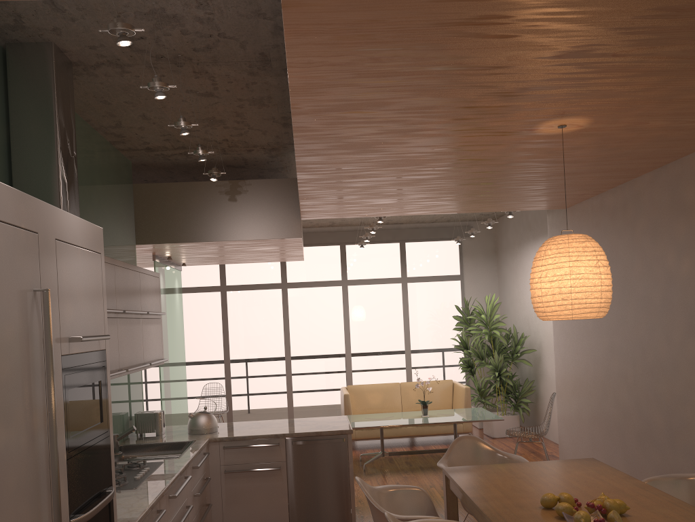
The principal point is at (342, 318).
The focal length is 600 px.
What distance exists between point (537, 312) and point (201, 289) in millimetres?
7644

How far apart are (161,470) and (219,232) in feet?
8.27

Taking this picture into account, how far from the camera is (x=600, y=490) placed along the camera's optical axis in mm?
3301

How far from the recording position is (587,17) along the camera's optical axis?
6.61ft

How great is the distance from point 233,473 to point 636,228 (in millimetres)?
3761

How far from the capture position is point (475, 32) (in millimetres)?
2086

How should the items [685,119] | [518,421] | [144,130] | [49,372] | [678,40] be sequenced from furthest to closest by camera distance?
[518,421] > [144,130] > [685,119] > [678,40] > [49,372]

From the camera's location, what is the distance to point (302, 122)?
293 cm

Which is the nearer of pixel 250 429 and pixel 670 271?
pixel 670 271

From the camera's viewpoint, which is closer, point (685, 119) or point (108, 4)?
point (108, 4)

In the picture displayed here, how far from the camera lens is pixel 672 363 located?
13.9 ft

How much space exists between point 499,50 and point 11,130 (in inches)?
101

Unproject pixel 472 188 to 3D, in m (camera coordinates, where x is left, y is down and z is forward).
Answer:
(-1.01, -1.02, 4.68)

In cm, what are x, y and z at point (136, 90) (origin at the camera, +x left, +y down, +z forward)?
(136, -151, 395)

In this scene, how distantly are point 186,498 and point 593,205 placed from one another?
13.6 feet

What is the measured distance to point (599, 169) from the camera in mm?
4252

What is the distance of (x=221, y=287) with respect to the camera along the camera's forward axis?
10.0 m

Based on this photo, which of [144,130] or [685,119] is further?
[144,130]

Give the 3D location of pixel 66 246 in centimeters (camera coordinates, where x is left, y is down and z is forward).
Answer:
(103, -27, 224)

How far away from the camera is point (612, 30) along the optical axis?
2122 mm

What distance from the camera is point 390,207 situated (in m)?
5.32

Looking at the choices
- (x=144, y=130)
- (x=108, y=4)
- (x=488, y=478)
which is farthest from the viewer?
(x=144, y=130)

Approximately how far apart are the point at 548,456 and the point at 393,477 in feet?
6.80
